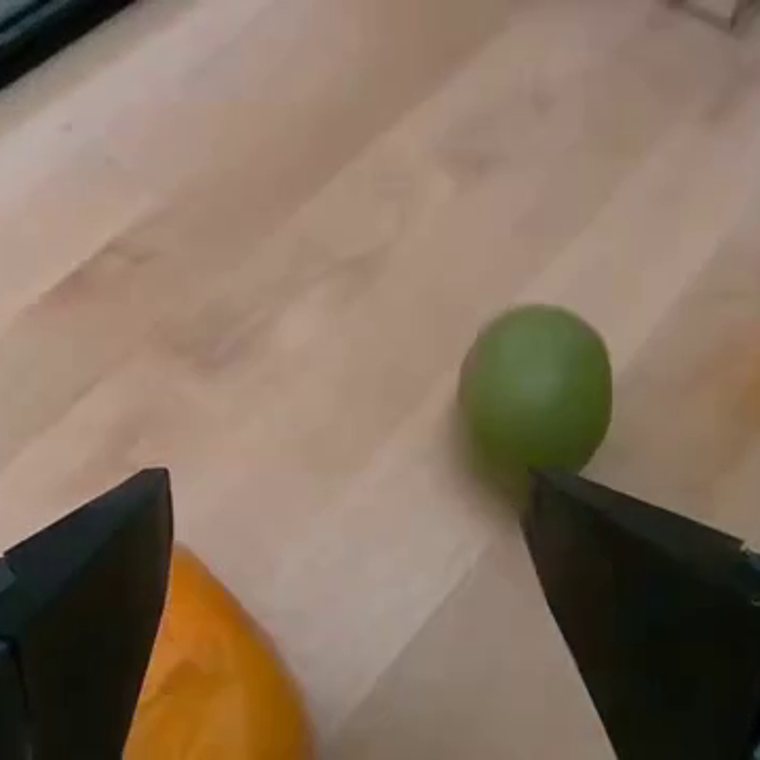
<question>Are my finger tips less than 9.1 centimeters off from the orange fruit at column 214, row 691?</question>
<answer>yes</answer>
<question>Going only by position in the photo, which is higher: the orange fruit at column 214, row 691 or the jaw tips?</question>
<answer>the jaw tips</answer>
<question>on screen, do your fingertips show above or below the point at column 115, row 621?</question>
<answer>above</answer>
